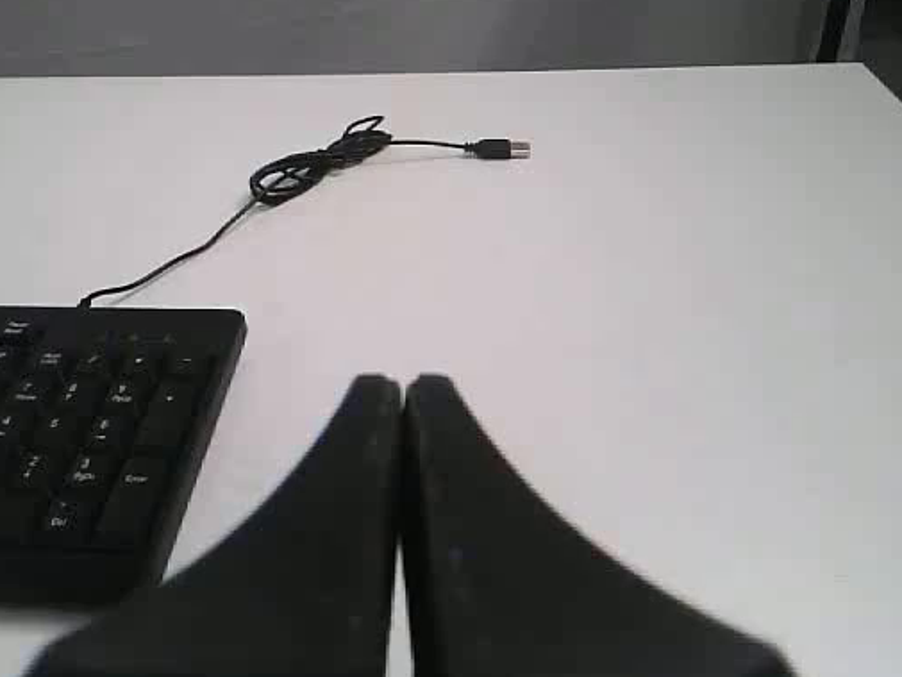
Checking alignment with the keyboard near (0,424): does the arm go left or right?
My answer: left.
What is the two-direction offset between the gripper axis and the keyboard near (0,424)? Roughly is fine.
It's 15 cm left and 11 cm down in the gripper's frame.
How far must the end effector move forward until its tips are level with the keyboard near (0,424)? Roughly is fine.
19 cm or so.
